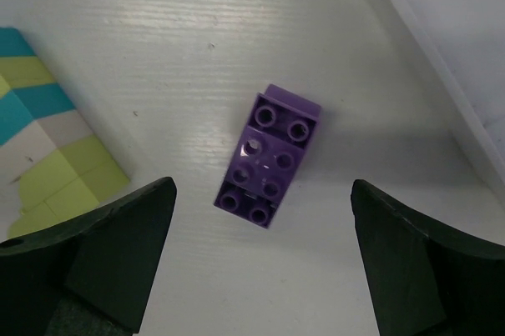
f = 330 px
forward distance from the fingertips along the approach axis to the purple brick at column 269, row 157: 14 mm
